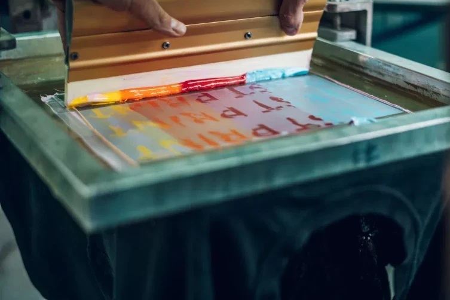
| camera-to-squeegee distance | 115.4 centimetres. |
